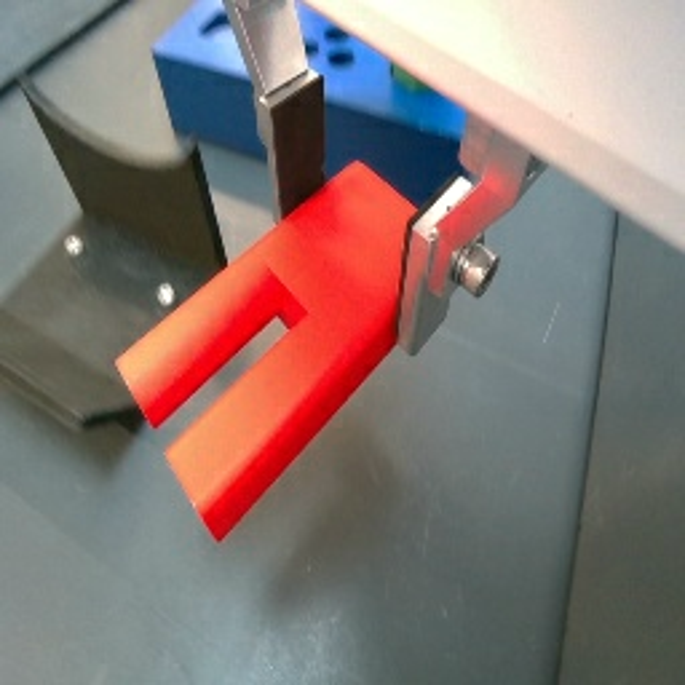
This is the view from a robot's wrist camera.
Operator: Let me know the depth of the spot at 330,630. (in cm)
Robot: around 17.2 centimeters
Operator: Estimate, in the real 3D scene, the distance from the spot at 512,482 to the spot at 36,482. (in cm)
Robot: around 23.2 centimeters
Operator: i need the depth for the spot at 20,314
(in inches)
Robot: around 9.6 inches
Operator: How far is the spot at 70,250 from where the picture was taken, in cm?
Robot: around 25.9 centimeters
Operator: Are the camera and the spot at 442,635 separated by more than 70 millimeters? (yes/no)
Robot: yes
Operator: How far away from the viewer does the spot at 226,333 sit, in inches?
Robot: around 5.7 inches
